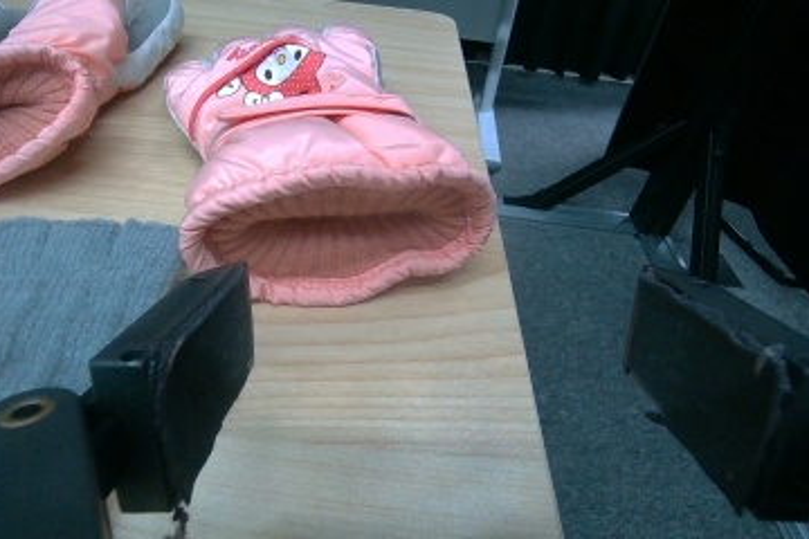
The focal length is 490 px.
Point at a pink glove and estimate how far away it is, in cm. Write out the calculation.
Position in the image: (335, 196)
Opposite edges: (196, 176), (458, 153)
Size in pixels = sqrt((458 - 196)^2 + (176 - 153)^2) = 263 px
True size: about 7.8 cm
Depth = focal length * true size / size in pixels = 490 * 7.8 / 263 = 14.5 cm
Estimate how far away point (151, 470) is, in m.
0.06
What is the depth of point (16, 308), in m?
0.14
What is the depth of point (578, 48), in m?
2.04
